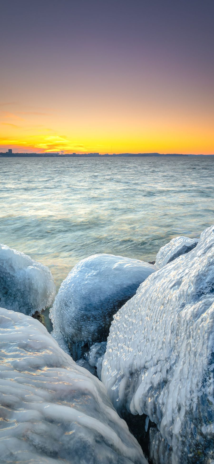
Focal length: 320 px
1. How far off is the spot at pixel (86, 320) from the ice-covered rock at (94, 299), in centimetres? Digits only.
17.1
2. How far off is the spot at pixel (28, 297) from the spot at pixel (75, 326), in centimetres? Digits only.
67.7
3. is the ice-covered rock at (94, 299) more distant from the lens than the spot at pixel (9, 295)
No
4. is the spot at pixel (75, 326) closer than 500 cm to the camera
Yes
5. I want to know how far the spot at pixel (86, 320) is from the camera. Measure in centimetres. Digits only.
229.7
